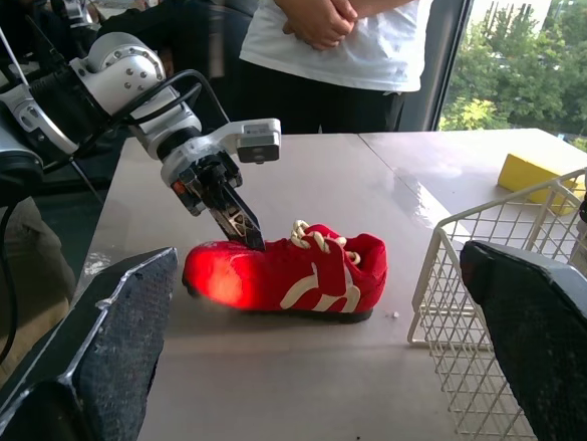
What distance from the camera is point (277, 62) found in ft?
2.391

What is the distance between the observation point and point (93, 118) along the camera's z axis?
31.8 cm

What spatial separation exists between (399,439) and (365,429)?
0.021 metres

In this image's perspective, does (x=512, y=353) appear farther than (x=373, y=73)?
No

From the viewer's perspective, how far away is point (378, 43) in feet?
2.341

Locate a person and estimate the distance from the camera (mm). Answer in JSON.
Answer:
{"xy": [339, 32], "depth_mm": 629}

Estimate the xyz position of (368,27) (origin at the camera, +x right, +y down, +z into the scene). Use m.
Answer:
(0.135, -0.347, 0.700)

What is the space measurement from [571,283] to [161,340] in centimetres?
8.3

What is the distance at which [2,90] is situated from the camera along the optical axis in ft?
1.021

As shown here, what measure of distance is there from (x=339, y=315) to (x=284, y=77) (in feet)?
1.846

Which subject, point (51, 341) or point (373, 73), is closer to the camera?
point (51, 341)

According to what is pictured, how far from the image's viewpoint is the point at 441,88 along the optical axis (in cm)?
129.3

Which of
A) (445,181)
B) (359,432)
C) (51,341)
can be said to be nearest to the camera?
(51,341)

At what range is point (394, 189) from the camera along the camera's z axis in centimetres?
52.6

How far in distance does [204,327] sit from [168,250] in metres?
0.226

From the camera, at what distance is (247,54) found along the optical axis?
747 millimetres

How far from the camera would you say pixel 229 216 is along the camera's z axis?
0.330m

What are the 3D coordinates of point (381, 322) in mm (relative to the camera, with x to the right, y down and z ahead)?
(72, 83, 320)
